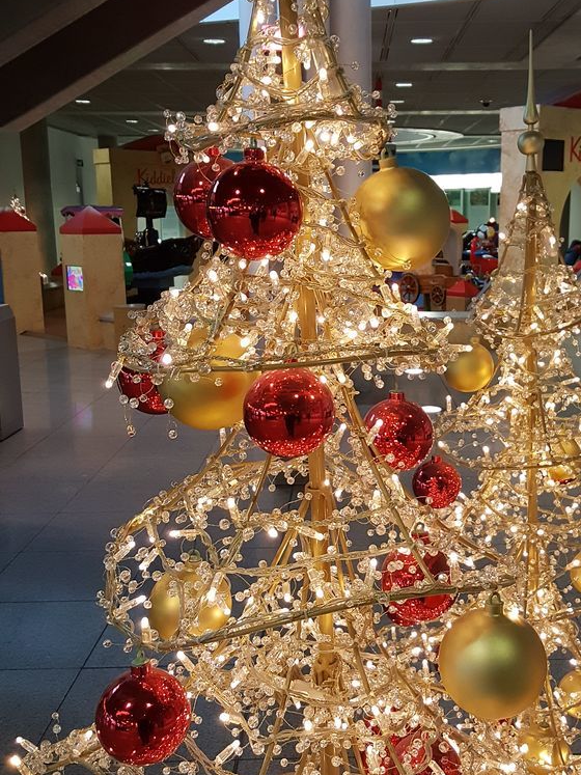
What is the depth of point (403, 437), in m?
1.627
